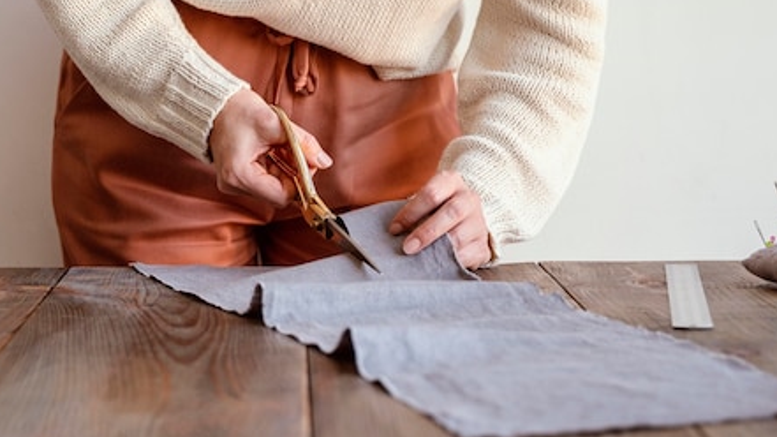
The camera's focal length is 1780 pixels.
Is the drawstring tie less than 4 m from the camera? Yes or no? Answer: yes
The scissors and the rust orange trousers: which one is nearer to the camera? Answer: The scissors, I think.
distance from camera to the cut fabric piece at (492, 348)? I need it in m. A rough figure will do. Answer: 1.3 m or so.
